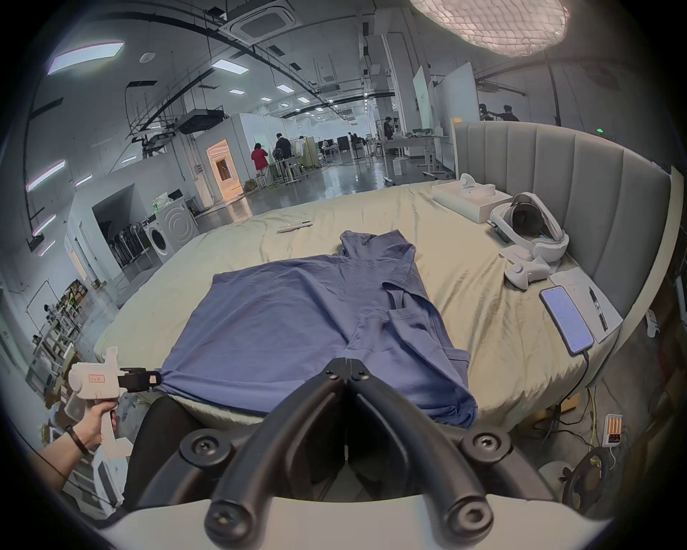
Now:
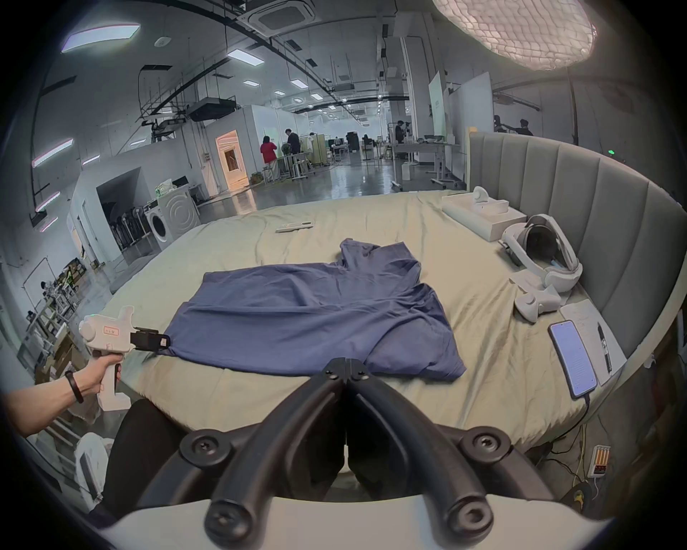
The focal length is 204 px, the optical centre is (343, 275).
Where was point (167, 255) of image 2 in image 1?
[171, 264]
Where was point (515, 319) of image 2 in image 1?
[506, 287]
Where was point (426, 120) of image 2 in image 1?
[413, 115]
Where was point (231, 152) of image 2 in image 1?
[222, 161]
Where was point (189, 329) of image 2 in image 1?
[203, 327]
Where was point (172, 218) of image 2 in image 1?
[171, 231]
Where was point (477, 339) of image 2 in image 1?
[471, 306]
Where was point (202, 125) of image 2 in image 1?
[192, 137]
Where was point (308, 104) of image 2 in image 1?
[295, 108]
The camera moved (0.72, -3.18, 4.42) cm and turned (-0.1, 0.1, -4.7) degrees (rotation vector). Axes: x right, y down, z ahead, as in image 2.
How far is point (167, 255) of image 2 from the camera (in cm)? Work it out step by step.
Same point in image 1: (171, 264)
Lens distortion: too large to triangulate
Depth by eye ≈ 91.2 cm
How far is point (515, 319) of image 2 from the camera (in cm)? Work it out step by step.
Same point in image 1: (506, 287)
Lens distortion: too large to triangulate
Depth by eye ≈ 29.7 cm
